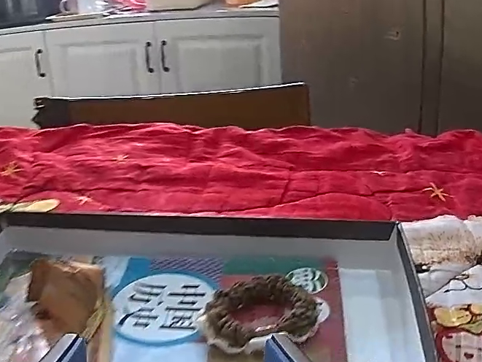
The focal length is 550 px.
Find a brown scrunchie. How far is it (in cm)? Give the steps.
Location: (222, 328)
Opposite edges: (200, 322), (316, 302)
Span in the image = sqrt((316 - 200)^2 + (322 - 302)^2) = 118 px
True span: about 7.3 cm
Distance from the camera = focal length * true span / span in the image = 550 * 7.3 / 118 = 34.0 cm
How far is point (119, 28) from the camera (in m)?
1.88
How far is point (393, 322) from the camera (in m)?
0.32
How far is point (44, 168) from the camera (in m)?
0.62
